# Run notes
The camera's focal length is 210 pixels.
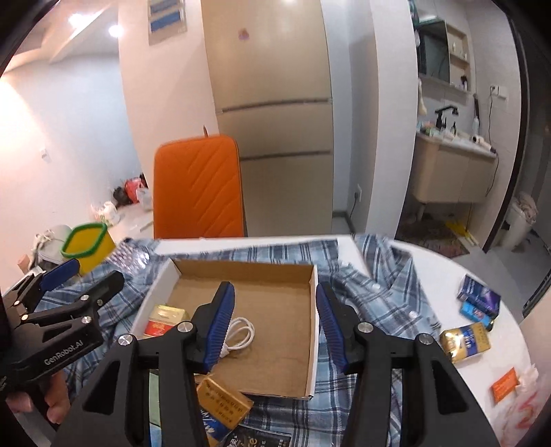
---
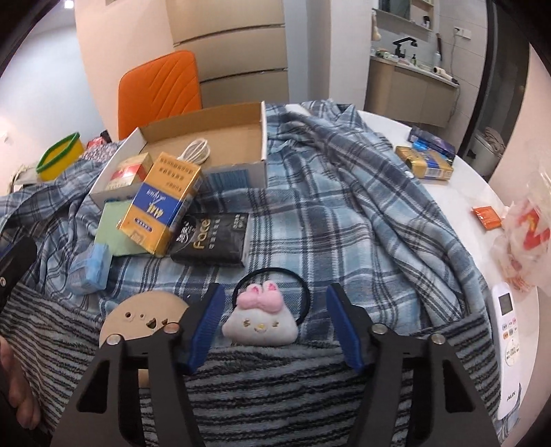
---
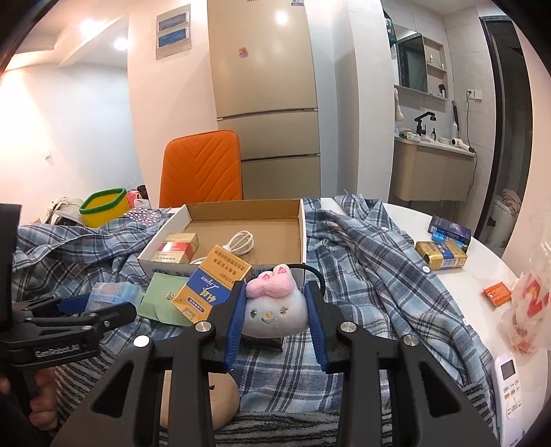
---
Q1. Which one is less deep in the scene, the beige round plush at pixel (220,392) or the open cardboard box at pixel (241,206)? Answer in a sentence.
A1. The beige round plush is closest.

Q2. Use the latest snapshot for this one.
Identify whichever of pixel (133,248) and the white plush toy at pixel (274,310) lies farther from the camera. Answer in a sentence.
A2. The more distant is pixel (133,248).

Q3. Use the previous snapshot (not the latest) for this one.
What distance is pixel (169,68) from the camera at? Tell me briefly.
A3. 0.430 m.

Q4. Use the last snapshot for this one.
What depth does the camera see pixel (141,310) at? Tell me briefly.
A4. About 0.210 m.

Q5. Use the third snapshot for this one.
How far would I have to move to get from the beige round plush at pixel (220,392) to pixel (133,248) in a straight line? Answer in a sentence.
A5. That's roughly 0.313 m.

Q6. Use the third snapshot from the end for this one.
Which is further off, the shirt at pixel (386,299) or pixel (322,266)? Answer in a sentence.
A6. Pixel (322,266) lies farther out.

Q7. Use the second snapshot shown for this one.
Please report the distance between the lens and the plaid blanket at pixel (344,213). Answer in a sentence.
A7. It's 0.178 m away.

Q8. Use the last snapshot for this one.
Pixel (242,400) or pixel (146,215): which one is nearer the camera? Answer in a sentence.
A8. Pixel (242,400) sits closer.

